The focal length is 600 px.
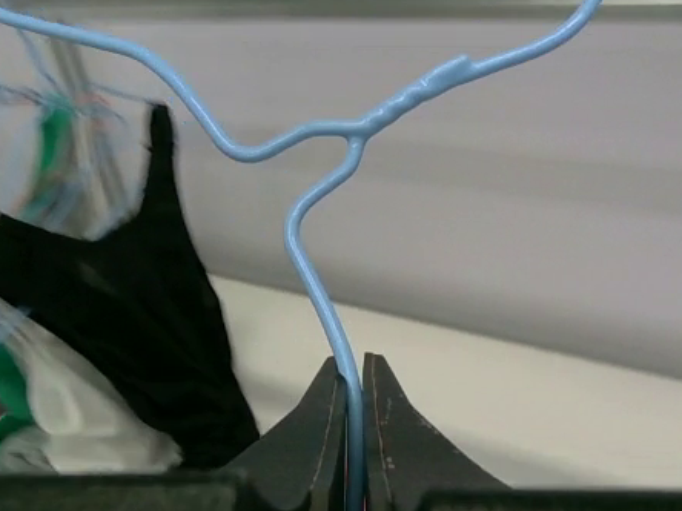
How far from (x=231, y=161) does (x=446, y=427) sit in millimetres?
504

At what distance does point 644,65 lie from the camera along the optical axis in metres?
0.60

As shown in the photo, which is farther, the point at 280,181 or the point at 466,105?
the point at 280,181

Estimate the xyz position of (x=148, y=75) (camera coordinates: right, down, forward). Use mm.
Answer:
(-279, -259, 896)

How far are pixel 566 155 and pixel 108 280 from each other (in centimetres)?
50.4

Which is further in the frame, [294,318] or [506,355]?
[294,318]

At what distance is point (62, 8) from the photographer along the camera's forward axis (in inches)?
18.57

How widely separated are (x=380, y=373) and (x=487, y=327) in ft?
2.48

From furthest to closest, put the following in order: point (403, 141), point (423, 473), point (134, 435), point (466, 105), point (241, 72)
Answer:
point (241, 72) → point (403, 141) → point (466, 105) → point (134, 435) → point (423, 473)

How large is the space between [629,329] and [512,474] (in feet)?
0.86

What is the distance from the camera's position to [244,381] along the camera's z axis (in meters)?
0.79

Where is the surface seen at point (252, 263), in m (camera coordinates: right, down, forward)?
(-0.147, 0.014, 1.011)

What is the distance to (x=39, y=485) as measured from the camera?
34 millimetres

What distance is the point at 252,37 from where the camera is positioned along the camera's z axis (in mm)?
785

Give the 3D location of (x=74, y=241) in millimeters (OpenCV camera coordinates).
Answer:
(-225, -11, 514)

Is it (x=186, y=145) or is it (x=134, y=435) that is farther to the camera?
(x=186, y=145)

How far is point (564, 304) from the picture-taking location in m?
0.78

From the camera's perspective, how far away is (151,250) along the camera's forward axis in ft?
2.04

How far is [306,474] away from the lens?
0.07m

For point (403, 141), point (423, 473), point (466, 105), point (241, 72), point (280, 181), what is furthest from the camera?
point (280, 181)

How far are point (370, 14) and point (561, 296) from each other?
54.4 cm

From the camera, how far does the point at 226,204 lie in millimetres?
970

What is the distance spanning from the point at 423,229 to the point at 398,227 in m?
0.04
